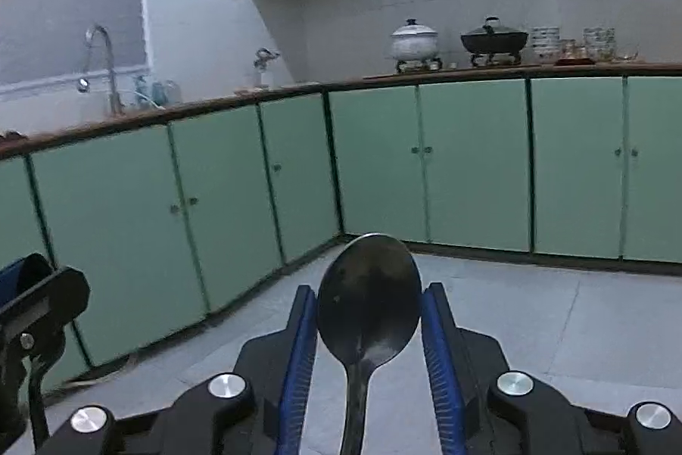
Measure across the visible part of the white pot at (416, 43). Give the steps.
True size ≈ 21.5 cm
Opposite edges: (391, 40), (437, 40)
Apparent size = 437 − 391 = 46 px
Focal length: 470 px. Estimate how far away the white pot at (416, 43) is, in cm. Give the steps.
Distance = focal length × true size / apparent size = 470 × 21.5 / 46 = 219.7 cm
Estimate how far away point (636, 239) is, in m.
1.535
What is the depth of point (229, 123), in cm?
164.7
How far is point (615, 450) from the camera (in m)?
0.063
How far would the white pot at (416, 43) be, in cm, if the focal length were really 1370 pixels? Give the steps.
Distance = focal length × true size / apparent size = 1370 × 21.5 / 46 = 640.3 cm
